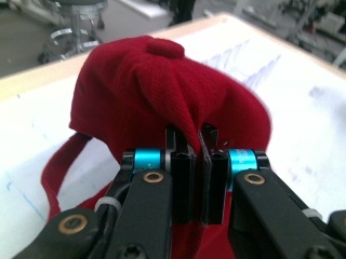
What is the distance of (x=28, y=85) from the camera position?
334 mm

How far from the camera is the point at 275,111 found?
16.36 inches

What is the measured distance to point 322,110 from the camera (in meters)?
0.458

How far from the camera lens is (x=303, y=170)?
33.2 cm

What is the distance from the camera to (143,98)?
9.9cm

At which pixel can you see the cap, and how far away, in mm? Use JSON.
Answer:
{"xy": [165, 92], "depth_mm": 89}

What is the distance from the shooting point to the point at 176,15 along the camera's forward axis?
149.3 centimetres

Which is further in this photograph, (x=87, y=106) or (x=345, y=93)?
(x=345, y=93)

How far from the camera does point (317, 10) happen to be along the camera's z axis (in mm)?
3037

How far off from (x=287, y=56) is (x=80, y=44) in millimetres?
1136

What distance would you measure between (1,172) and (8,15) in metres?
1.900

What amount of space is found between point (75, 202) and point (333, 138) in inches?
16.12

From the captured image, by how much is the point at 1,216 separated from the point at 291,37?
2678mm

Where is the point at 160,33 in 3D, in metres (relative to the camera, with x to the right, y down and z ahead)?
(-0.031, -0.232, 0.566)

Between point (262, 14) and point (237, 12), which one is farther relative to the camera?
point (262, 14)

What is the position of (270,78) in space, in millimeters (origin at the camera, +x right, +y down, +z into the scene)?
(202, -108, 497)

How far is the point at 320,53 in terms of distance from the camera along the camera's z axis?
238.9 cm

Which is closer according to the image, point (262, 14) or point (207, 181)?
point (207, 181)
